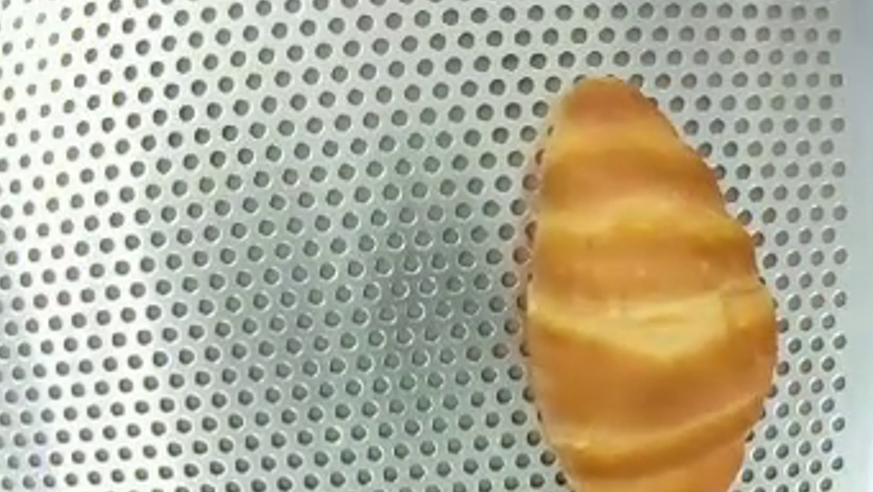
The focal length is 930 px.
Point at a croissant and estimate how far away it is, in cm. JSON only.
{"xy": [651, 336], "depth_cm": 22.9}
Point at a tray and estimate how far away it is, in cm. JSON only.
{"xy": [139, 196], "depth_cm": 24.7}
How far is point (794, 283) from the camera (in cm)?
28.5
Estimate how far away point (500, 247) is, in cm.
26.8
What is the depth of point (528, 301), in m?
0.248
